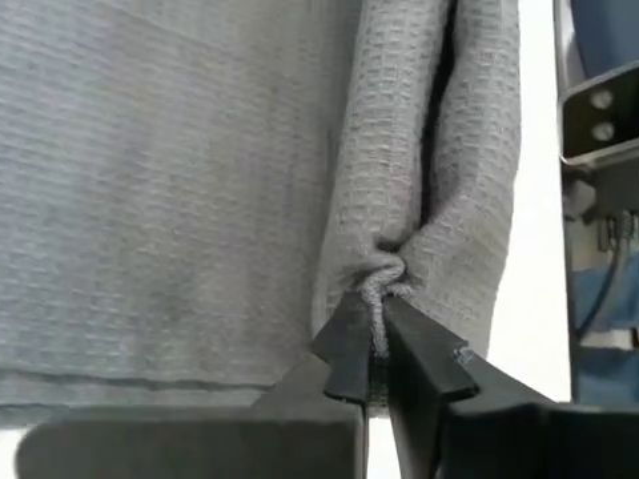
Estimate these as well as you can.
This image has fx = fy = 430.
(1) Figure out the depth difference between the point at <256, 325> and the closer point at <340, 343>
Solution: 68 millimetres
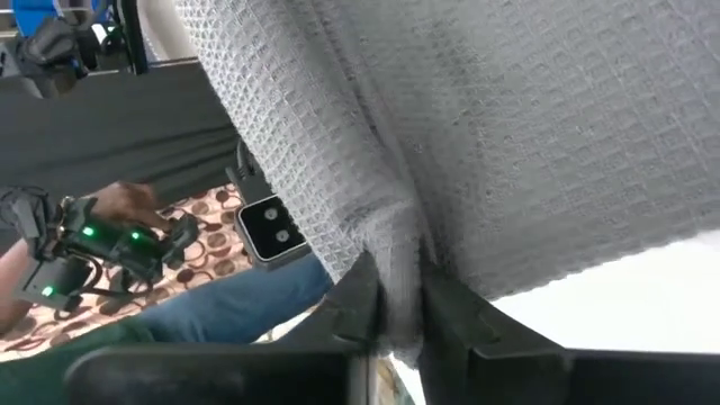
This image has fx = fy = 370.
(2) Figure out the depth difference between the point at <629, 323> and the closer point at <78, 366>
Solution: 68 millimetres
